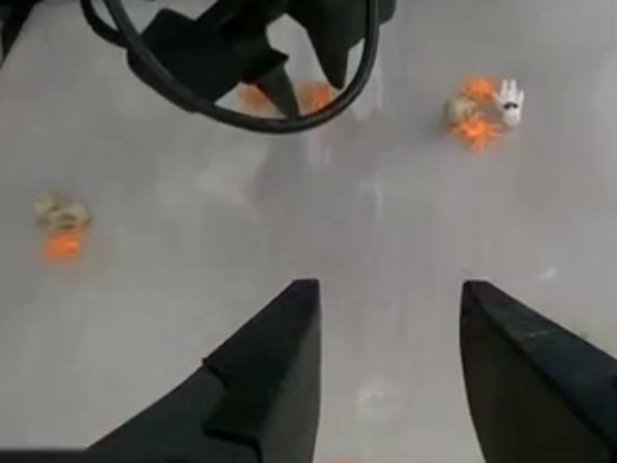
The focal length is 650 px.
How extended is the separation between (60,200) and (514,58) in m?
0.320

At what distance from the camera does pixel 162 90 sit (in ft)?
1.125

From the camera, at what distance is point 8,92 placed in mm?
513

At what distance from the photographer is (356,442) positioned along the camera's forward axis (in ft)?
0.966

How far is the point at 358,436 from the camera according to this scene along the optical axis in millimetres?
296

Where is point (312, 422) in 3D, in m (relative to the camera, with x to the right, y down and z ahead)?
(0.001, 0.026, 0.091)

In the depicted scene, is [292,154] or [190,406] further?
[292,154]

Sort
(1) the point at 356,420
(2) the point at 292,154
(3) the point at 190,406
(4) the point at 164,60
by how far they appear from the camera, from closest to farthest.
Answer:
(3) the point at 190,406, (1) the point at 356,420, (4) the point at 164,60, (2) the point at 292,154

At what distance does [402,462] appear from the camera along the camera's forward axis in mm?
286

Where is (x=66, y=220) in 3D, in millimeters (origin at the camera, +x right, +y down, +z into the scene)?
(-149, -7, 410)

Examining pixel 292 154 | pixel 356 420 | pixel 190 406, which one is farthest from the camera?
pixel 292 154

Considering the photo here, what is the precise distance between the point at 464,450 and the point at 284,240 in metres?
0.152

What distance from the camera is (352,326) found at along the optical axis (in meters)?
0.332

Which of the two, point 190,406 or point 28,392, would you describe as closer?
point 190,406

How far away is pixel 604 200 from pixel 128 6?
1.414 feet

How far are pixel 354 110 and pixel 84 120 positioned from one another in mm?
197

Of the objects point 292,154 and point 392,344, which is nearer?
point 392,344

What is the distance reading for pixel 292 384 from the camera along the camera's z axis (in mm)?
73

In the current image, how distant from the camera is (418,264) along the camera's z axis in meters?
0.350

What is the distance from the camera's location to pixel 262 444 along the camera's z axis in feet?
0.196

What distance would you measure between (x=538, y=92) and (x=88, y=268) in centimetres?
30.4

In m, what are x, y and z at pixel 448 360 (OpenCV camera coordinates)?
(0.068, 0.062, 0.312)

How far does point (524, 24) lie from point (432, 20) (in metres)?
0.069
